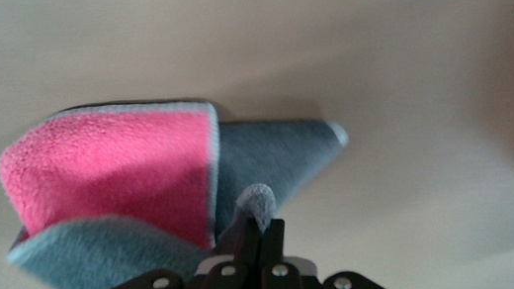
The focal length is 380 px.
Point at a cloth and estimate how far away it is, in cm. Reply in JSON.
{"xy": [120, 169], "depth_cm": 19.2}
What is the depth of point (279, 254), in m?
0.131
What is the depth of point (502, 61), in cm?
22.4
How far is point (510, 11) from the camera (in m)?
0.207
